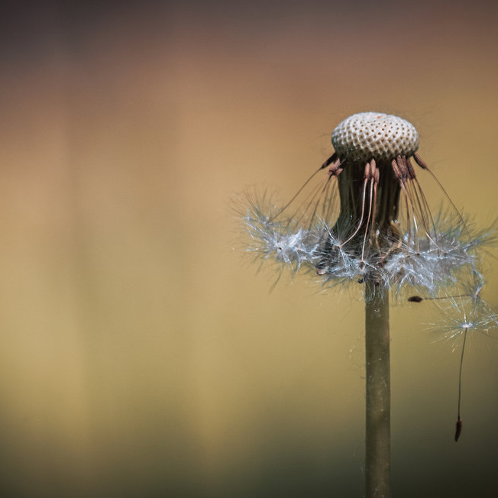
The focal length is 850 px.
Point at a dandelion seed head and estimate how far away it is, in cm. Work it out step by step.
Location: (368, 218)
Endpoints: (245, 196), (494, 240)
Apparent size = √((494 − 245)² + (240 − 196)²) = 253 px
Real size ≈ 2.8 cm
Depth = focal length × real size ÷ apparent size = 850 × 2.8 ÷ 253 = 9.4 cm
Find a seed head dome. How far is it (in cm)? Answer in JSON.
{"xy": [374, 137], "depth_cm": 8.7}
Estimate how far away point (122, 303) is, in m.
0.124
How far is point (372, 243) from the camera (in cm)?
9.3
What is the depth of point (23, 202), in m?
0.120
